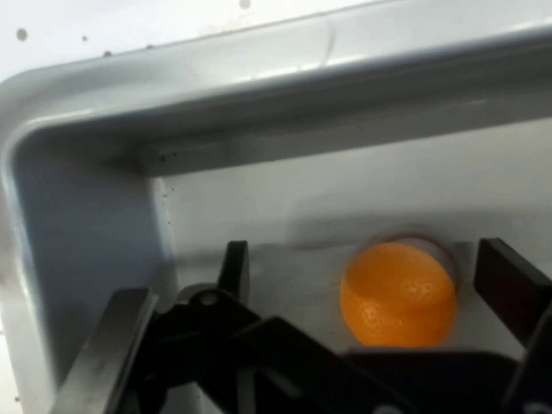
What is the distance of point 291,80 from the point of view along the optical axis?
0.344 ft

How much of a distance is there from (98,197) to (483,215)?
14.8cm

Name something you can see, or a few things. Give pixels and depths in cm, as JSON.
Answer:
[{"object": "grey sink", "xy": [200, 77], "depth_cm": 10.8}, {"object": "orange toy", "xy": [397, 295], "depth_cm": 14.4}]

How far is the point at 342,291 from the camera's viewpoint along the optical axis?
159 millimetres

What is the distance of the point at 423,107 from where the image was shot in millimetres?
161

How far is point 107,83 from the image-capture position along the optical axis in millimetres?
113

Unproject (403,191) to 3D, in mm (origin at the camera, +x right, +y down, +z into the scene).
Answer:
(52, -6, 170)

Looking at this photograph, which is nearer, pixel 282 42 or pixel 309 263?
pixel 282 42

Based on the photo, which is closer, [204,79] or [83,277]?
[204,79]

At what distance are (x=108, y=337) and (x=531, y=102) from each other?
0.16 meters

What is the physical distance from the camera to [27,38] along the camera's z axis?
116 mm

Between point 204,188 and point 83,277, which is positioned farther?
point 204,188

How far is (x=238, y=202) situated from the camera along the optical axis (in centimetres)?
18.4

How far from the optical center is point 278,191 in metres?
0.18

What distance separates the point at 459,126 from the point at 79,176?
0.14m

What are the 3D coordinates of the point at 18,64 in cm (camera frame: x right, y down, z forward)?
(-7.0, -3.9, 11.8)

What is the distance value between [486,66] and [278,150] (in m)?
0.09

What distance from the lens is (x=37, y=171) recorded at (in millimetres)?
134
